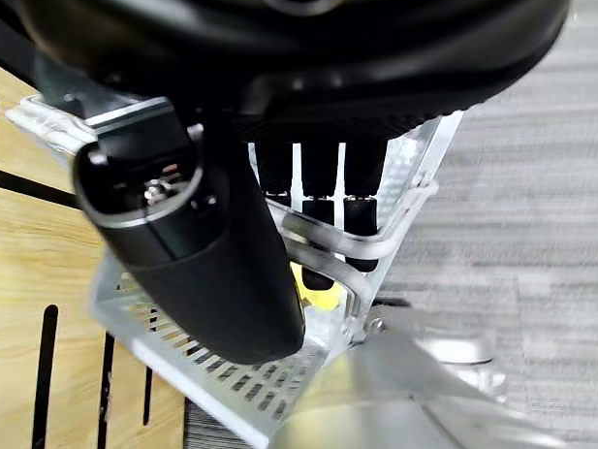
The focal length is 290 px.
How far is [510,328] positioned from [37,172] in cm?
77.3

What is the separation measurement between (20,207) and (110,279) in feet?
0.38

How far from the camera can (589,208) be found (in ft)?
1.85

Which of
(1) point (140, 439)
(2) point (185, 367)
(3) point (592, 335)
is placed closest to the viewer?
(2) point (185, 367)

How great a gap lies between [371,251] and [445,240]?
567 millimetres

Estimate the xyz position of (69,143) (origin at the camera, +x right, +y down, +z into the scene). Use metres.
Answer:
(-0.120, -0.042, 0.154)

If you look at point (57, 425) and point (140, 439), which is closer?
point (57, 425)

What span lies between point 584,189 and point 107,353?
0.88m

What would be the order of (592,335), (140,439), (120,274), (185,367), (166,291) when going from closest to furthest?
(166,291) < (185,367) < (120,274) < (140,439) < (592,335)

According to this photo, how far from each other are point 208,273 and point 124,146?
0.03 metres

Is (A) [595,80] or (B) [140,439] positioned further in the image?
(A) [595,80]

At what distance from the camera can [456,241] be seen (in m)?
0.60

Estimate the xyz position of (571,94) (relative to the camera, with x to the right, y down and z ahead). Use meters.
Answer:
(0.561, -0.267, 0.607)

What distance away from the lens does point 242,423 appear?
0.754 feet

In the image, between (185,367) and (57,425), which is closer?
(185,367)

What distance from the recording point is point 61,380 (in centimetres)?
33.4

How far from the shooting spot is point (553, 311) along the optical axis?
543mm

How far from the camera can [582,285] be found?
0.54m

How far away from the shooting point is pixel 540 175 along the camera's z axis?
1.946ft

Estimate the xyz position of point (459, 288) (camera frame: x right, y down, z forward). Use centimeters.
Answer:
(32.3, 12.9, 58.4)

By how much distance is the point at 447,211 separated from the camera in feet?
2.02

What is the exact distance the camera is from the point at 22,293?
11.88 inches

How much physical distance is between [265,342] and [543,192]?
2.338 feet
